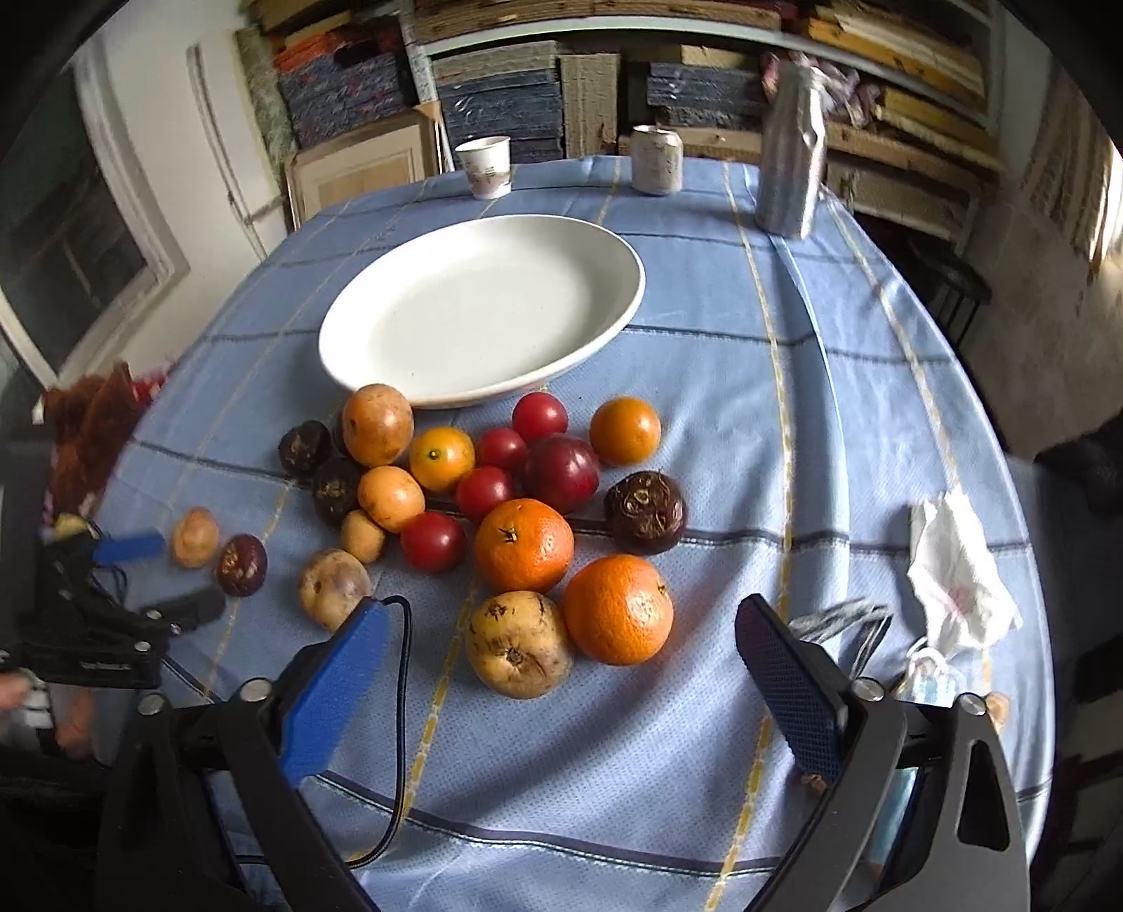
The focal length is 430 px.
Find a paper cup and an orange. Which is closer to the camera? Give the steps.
Paper cup: pixel (488, 165), depth: about 45.3 cm
Orange: pixel (618, 607), depth: about 15.5 cm
Compare the depths: 15.5 < 45.3
Answer: orange
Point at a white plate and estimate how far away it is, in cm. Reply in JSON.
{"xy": [478, 309], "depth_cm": 32.5}
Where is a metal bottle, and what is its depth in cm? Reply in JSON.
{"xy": [790, 155], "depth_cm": 30.5}
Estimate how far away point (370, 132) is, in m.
0.975
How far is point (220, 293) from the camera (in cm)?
102.5
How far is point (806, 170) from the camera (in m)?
0.308
